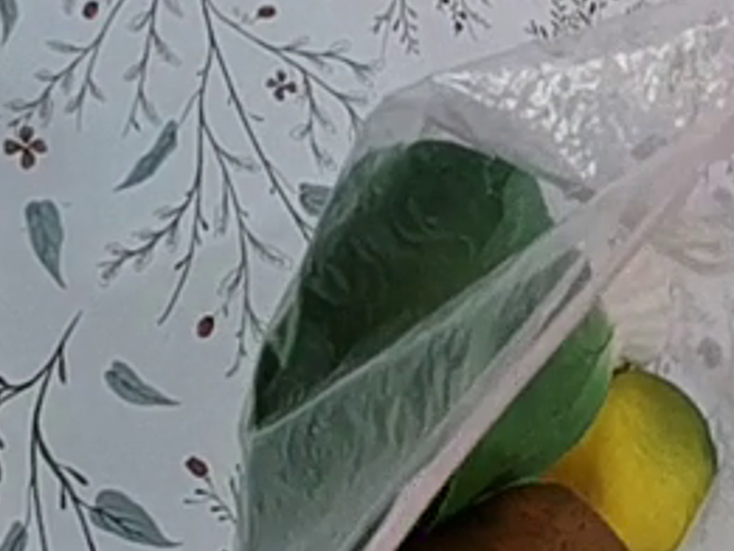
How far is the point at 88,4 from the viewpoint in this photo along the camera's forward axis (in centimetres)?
34.4

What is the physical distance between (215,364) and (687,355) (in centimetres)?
21.8

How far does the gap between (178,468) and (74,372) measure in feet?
0.158

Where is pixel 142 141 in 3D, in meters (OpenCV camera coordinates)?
(-0.082, -0.049, 0.339)

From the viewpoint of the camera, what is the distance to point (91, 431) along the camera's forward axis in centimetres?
30.7

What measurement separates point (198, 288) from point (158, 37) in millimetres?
99

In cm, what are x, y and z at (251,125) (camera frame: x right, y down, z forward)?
(-4.4, -5.7, 35.9)

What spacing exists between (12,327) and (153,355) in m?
0.049

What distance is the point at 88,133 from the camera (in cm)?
33.2

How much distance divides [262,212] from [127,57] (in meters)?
0.078

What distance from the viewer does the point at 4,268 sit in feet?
1.010

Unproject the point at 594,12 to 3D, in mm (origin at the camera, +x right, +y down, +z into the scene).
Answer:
(114, -127, 450)

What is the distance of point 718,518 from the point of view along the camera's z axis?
407mm

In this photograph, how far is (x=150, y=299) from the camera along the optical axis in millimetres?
327

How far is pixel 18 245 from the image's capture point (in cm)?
31.2

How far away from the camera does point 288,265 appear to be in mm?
351

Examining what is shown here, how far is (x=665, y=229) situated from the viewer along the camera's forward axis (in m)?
0.434
